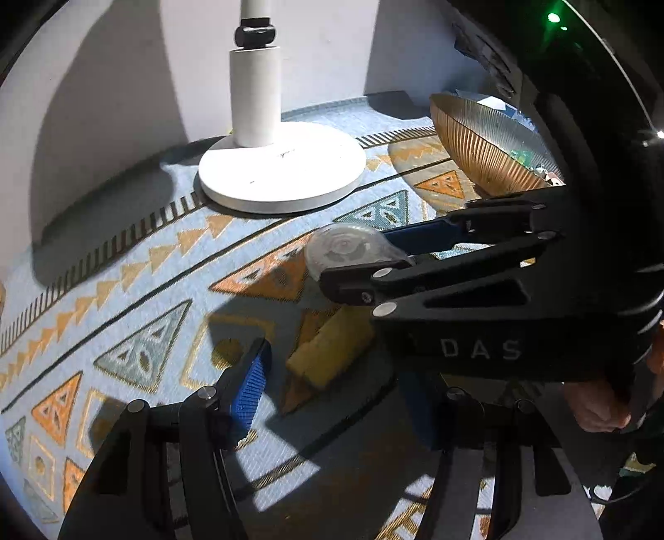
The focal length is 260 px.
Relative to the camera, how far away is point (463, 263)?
0.230 feet

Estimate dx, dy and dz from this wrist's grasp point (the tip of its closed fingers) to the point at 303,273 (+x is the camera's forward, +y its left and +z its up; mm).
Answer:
(25, 16, 37)

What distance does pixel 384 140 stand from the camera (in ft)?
0.924

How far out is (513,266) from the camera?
0.065 meters

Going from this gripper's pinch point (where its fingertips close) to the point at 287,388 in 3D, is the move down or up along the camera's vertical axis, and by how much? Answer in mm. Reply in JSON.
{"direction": "down", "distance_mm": 19}

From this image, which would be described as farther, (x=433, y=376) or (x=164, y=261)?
(x=164, y=261)

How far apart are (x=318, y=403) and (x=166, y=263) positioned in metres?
0.134

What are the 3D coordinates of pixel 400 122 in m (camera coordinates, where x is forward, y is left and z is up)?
(0.331, -0.109, 0.238)

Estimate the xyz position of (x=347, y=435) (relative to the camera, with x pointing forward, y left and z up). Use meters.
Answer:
(0.103, -0.009, -0.074)

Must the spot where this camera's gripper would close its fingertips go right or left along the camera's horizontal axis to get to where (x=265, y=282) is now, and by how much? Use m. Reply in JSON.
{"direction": "left", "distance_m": 0.038}

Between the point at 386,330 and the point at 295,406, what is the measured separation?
7.4 centimetres

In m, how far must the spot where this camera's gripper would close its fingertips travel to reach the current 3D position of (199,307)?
0.078

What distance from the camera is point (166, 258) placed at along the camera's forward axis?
0.153 meters

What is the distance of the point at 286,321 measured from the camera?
5.36 inches

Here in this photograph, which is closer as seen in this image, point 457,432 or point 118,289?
point 457,432

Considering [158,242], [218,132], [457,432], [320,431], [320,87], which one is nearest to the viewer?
[457,432]

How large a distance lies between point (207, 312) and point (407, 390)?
113 millimetres

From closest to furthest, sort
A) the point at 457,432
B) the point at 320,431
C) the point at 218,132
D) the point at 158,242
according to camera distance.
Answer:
the point at 457,432 → the point at 320,431 → the point at 158,242 → the point at 218,132

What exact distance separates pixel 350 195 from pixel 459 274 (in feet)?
0.496

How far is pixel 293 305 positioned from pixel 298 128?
0.204m

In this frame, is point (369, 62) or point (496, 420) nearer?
point (496, 420)

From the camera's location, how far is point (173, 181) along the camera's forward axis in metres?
0.204

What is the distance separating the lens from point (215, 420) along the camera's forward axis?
66 mm

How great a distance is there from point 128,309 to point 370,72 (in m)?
0.420

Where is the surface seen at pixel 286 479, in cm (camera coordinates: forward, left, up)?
(8.8, 1.9, -9.2)

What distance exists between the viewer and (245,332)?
130 millimetres

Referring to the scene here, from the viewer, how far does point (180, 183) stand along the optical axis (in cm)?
20.3
